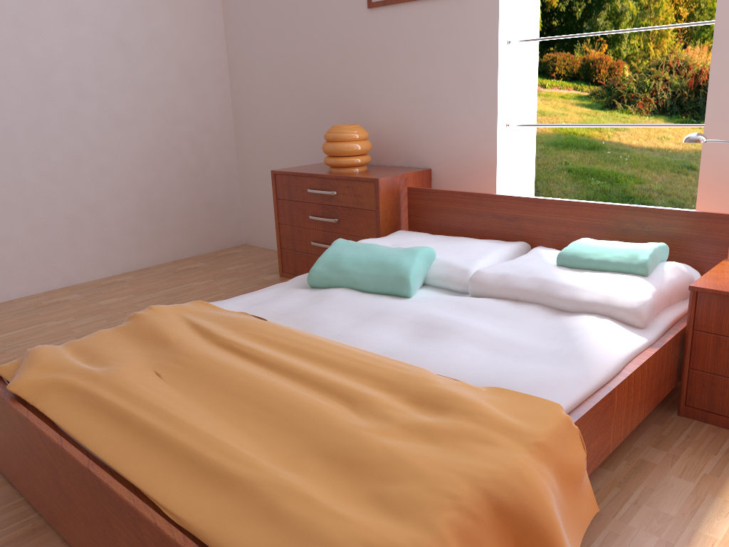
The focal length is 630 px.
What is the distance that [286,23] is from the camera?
148 inches

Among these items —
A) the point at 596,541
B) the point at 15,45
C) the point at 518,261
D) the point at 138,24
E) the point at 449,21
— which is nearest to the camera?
the point at 596,541

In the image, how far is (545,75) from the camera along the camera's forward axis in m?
4.72

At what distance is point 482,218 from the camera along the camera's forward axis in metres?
2.84

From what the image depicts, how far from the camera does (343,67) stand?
3.54 meters

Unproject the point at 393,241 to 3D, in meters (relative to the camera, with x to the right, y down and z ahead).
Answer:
(0.12, -0.14, 2.72)

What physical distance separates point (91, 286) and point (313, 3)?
2.07 metres

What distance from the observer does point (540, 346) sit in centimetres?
179

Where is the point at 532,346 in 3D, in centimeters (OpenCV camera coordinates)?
(48, 21, 179)

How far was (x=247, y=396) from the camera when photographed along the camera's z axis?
4.89 ft

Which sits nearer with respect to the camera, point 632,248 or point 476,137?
point 632,248

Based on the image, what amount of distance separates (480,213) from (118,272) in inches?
91.5

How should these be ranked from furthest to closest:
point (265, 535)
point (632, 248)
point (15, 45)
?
1. point (15, 45)
2. point (632, 248)
3. point (265, 535)

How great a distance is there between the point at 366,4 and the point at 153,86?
1.45m

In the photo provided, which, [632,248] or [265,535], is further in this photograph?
[632,248]

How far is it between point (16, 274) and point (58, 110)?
0.94 meters

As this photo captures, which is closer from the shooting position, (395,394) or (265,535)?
(265,535)

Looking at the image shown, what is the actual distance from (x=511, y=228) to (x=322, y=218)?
1.03 metres

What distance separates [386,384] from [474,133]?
188 cm

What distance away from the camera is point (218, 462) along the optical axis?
4.01ft

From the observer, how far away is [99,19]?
141 inches

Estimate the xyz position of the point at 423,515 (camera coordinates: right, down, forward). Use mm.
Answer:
(98, 401, 1049)

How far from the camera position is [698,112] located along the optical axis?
4.24 meters
